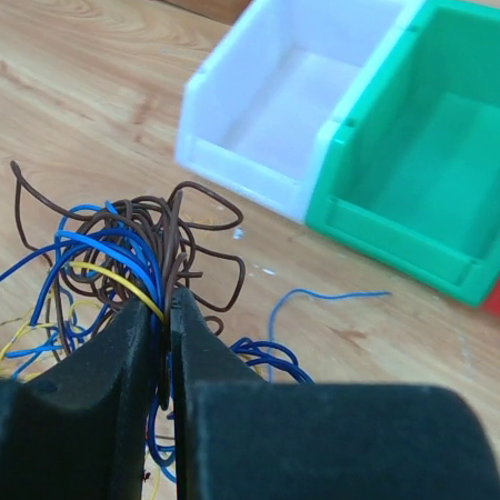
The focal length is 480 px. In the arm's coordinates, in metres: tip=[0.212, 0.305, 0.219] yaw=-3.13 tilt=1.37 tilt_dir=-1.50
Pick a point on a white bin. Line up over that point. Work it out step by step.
White bin: at (278, 82)
Spot straight below the gripper: (165, 301)
Gap right in the picture ≈ 0.041 m
Gap up in the picture ≈ 0.282 m
Picture right, in the arm's axes = (cos(yaw), sin(yaw)) = (cos(-3.13), sin(-3.13)) = (-1.000, -0.012)
Picture up, in the arm's axes = (-sin(yaw), cos(yaw)) = (0.012, -1.000)
Move = gap right × picture right + gap up × picture up = 0.041 × (-1.000, -0.012) + 0.282 × (0.012, -1.000) = (-0.038, -0.282) m
New position = tip + move = (0.212, 0.305) + (-0.038, -0.282) = (0.174, 0.023) m
Length of the move = √((-0.038)² + (-0.282)²) = 0.285 m
Lined up already (within 0.02 m)? 0.285 ≥ 0.02, so no
